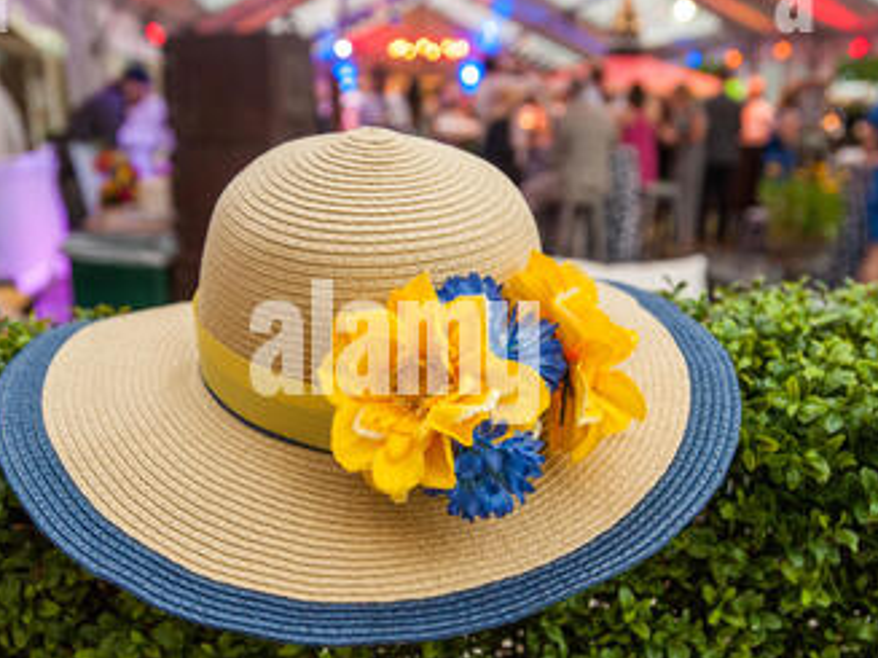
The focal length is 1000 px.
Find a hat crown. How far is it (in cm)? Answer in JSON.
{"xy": [353, 226], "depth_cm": 53.0}
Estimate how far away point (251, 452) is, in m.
0.562
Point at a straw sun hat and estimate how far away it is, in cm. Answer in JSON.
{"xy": [269, 463], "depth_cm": 55.6}
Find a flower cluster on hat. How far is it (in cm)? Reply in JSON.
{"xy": [479, 385], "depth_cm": 47.9}
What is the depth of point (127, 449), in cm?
57.0
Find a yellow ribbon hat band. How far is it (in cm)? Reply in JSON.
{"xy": [259, 406], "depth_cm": 56.4}
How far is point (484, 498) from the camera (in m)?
0.490
